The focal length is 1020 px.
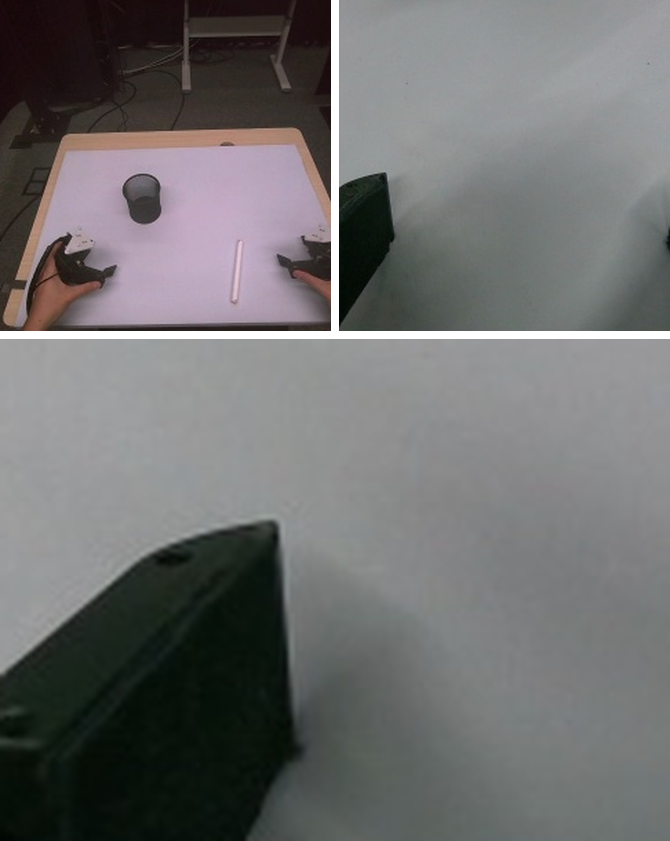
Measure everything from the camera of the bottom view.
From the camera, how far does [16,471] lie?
0.415 ft

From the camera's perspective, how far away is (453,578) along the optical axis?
0.109m

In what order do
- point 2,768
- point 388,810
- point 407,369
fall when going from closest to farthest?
point 2,768
point 388,810
point 407,369

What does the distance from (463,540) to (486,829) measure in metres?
0.031

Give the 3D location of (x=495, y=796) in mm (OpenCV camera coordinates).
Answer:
(16, 20, 99)

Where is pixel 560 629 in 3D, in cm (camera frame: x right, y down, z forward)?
(2.3, 0.4, 10.4)

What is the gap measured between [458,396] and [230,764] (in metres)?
0.056

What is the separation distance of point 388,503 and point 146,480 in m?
0.028

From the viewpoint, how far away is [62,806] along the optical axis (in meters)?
0.063

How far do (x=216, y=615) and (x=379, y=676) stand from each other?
0.105 ft

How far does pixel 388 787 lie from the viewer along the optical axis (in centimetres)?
10.2

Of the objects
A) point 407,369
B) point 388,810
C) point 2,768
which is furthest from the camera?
point 407,369

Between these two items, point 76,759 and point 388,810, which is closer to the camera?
point 76,759

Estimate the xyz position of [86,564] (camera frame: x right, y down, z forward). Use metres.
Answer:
(-0.026, -0.003, 0.119)

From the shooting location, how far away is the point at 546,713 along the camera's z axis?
0.101 meters

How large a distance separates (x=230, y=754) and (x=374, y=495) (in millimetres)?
43

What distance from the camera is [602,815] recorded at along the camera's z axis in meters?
0.096

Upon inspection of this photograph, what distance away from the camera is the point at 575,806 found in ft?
0.317

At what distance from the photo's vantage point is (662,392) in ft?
0.371

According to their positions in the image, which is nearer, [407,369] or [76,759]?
[76,759]

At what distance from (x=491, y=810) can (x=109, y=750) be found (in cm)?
4.4

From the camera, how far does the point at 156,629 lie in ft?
0.241
